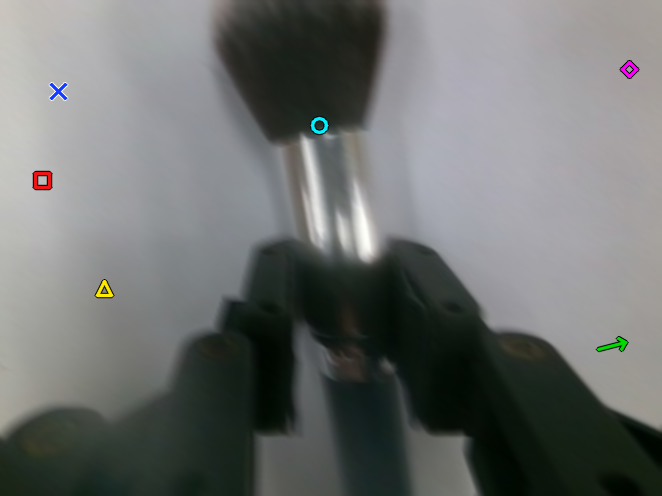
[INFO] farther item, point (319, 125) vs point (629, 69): point (629, 69)
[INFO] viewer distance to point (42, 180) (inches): 4.1
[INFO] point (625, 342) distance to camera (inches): 4.5
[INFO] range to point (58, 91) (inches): 4.0
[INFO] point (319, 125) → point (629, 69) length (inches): 2.9
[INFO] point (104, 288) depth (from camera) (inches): 4.2
